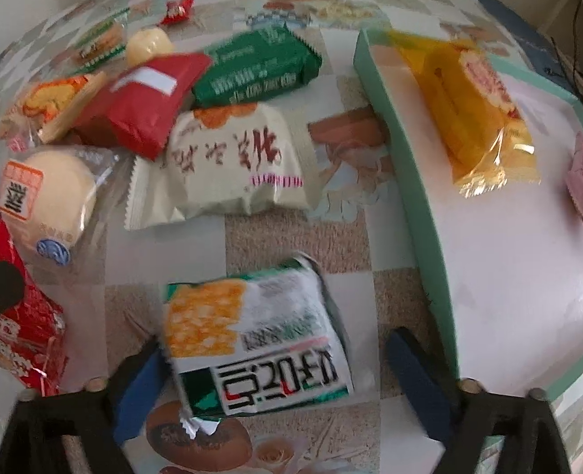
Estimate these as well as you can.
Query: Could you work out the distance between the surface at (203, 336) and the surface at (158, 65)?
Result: Around 12.2 cm, point to point.
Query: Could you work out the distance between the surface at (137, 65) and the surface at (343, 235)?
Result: I'd say 13.6 cm.
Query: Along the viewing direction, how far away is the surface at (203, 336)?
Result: About 8.8 cm.
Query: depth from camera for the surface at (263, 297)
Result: Maybe 9.5 cm.
